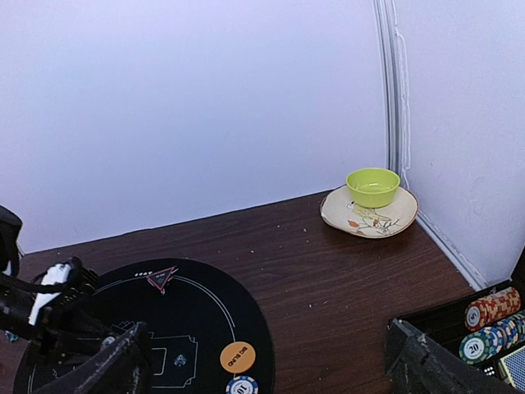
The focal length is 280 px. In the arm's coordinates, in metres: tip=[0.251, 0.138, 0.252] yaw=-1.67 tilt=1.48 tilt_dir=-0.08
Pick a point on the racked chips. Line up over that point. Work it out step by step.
Racked chips: pixel (490, 310)
Spot straight below the gripper: below the picture
Gap right in the picture: about 0.239 m
Gap up in the picture: about 0.092 m
Picture right, in the arm's axes = (cos(yaw), sin(yaw)) = (cos(-1.67), sin(-1.67)) = (-0.099, -0.995)
Picture up, in the arm's axes = (-sin(yaw), cos(yaw)) = (0.995, -0.099)
Move = gap right * picture right + gap up * picture up = 0.239 * (-0.099, -0.995) + 0.092 * (0.995, -0.099) = (0.068, -0.247) m
Goal = tip + move = (0.251, 0.138) + (0.068, -0.247) = (0.319, -0.109) m
Length of the move = sqrt(0.068^2 + (-0.247)^2) = 0.256 m
Lined up before the move (within 0.02 m)? 0.256 >= 0.02, so no
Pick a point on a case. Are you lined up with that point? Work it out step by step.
Case: pixel (447, 320)
Spot straight below the gripper: below the picture
Gap right in the picture: about 0.189 m
Gap up in the picture: about 0.115 m
Picture right, in the arm's axes = (cos(yaw), sin(yaw)) = (cos(-1.67), sin(-1.67)) = (-0.099, -0.995)
Picture up, in the arm's axes = (-sin(yaw), cos(yaw)) = (0.995, -0.099)
Move = gap right * picture right + gap up * picture up = 0.189 * (-0.099, -0.995) + 0.115 * (0.995, -0.099) = (0.096, -0.199) m
Goal = tip + move = (0.251, 0.138) + (0.096, -0.199) = (0.347, -0.061) m
Length of the move = sqrt(0.096^2 + (-0.199)^2) = 0.221 m
Lined up (within 0.02 m)? 0.221 >= 0.02, so no
